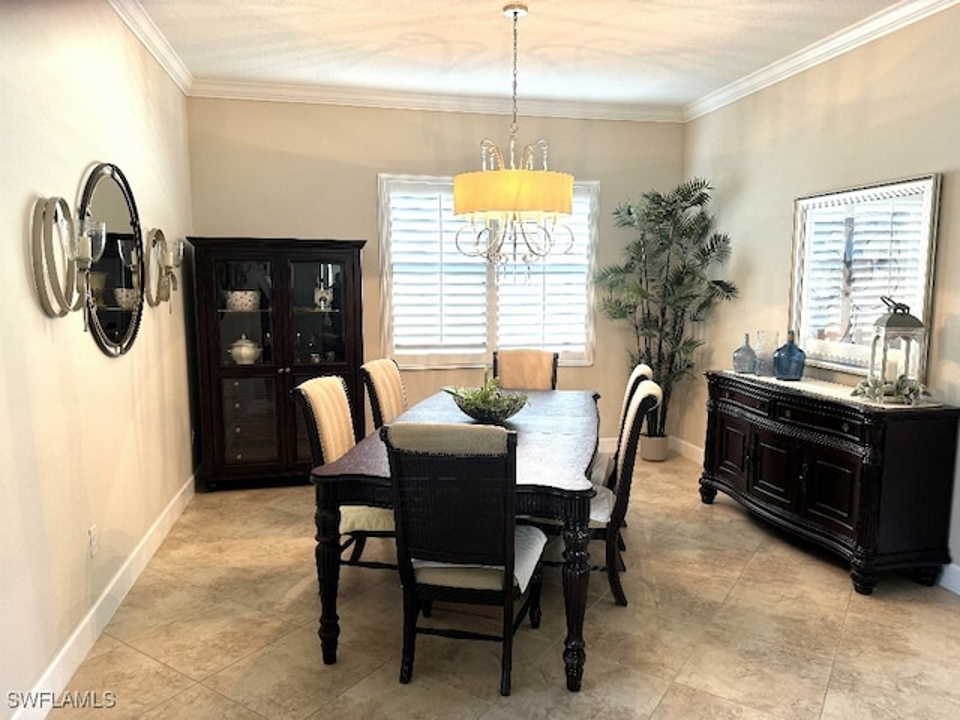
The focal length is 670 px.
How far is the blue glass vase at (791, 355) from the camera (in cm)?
400.8
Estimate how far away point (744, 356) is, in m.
4.33
